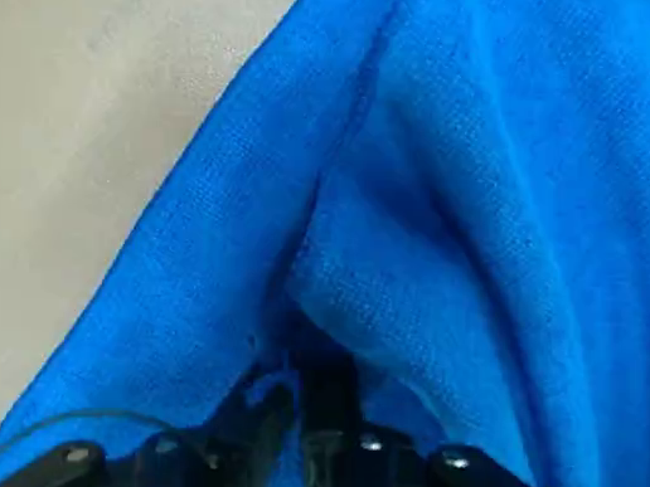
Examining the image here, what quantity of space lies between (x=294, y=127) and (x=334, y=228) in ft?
0.111

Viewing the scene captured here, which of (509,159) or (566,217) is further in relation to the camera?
(566,217)

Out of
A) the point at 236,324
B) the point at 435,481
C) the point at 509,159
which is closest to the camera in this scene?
the point at 435,481

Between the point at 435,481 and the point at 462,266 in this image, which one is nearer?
the point at 435,481

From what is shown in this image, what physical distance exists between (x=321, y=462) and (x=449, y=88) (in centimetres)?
10.3

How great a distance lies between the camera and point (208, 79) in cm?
14.9

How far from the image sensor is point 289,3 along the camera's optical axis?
0.146 m

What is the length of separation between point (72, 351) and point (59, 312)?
13 millimetres

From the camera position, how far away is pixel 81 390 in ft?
0.532

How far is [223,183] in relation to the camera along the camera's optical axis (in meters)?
0.152

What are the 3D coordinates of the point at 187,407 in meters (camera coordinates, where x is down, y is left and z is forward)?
(0.055, 0.047, 0.166)

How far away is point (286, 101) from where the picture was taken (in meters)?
0.148

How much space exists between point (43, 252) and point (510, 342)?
153 millimetres

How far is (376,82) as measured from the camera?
13.9cm

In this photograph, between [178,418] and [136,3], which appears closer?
[136,3]

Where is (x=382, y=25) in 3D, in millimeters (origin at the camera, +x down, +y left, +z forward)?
(-65, -17, 143)

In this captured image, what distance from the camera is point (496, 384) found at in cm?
15.8

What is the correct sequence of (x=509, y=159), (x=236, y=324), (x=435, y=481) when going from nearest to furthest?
(x=435, y=481), (x=509, y=159), (x=236, y=324)

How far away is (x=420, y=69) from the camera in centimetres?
13.3

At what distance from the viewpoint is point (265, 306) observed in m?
0.161

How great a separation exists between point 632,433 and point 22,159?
234mm

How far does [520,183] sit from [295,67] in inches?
2.99

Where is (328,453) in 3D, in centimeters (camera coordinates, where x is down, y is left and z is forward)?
(5.0, -0.1, 11.6)
